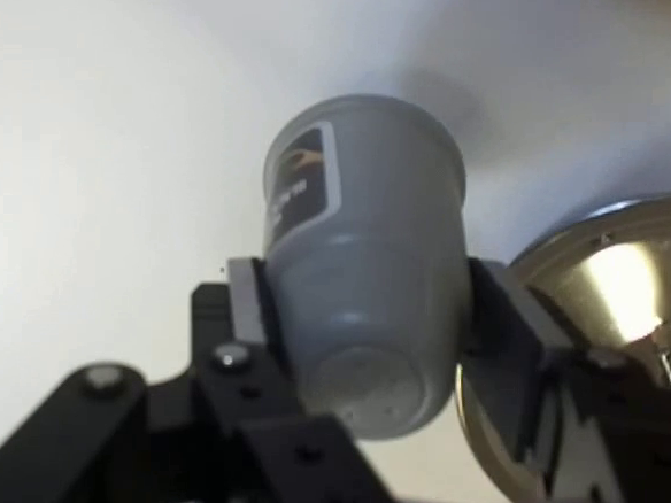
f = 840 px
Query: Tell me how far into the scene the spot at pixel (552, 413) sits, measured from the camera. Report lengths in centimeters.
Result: Close to 13.6 cm.
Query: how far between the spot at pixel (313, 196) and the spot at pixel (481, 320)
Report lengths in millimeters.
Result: Somewhere around 40 mm.
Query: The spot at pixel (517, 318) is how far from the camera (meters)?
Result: Depth: 0.149 m.
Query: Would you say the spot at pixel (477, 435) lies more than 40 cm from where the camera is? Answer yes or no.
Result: No.
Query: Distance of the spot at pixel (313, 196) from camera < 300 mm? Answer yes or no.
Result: Yes.
